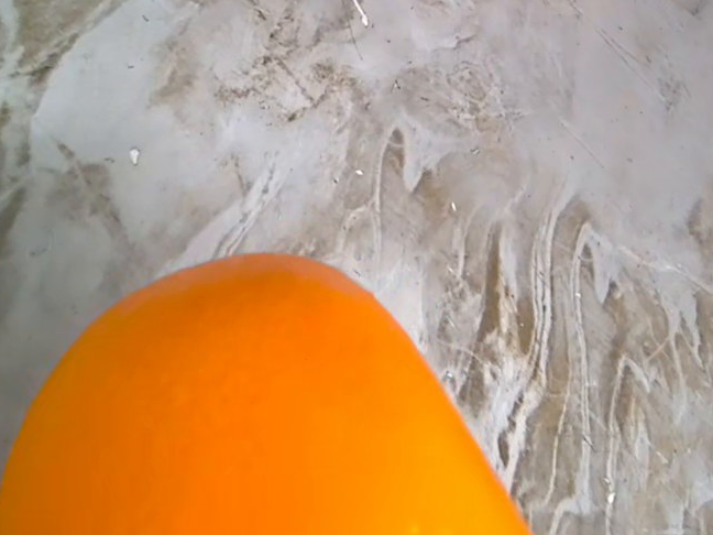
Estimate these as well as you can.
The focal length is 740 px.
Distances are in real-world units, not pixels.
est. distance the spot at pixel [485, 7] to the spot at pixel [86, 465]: 0.268 m
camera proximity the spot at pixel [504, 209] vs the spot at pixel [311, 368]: the spot at pixel [311, 368]
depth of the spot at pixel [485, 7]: 0.301 m
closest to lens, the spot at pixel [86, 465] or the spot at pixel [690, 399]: the spot at pixel [86, 465]
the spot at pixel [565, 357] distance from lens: 0.267 m
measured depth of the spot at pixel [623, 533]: 0.259 m
